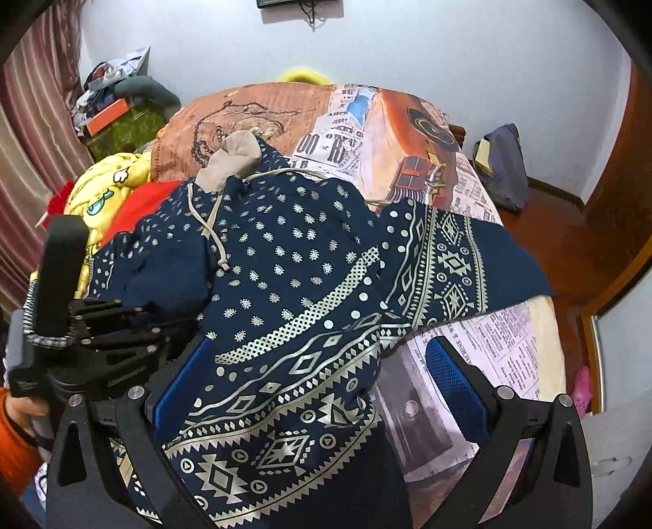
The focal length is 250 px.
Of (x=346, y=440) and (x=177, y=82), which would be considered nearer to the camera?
(x=346, y=440)

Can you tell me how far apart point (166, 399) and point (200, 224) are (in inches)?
11.17

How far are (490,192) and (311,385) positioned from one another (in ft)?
4.608

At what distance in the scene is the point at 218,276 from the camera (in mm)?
265

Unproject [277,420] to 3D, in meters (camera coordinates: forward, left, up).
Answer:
(0.157, 0.029, -0.110)

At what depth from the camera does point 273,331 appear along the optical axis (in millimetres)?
218

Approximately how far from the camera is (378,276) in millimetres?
240

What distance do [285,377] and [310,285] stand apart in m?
0.101

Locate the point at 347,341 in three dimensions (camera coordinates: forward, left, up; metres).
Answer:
(0.179, -0.022, -0.053)

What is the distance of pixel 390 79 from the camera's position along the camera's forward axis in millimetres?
993

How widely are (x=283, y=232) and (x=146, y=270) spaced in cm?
18.4

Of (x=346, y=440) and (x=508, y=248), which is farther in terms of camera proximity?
(x=508, y=248)

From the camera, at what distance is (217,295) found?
24.6 centimetres

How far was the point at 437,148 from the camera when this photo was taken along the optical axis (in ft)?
1.510

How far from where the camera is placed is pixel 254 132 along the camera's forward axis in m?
0.506

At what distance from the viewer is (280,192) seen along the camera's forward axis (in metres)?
0.297

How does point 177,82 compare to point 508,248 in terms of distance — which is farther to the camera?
point 177,82

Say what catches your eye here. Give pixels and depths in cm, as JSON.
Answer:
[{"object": "bed", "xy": [509, 350], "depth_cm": 18.3}, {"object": "navy hoodie", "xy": [310, 284], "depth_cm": 24.9}]
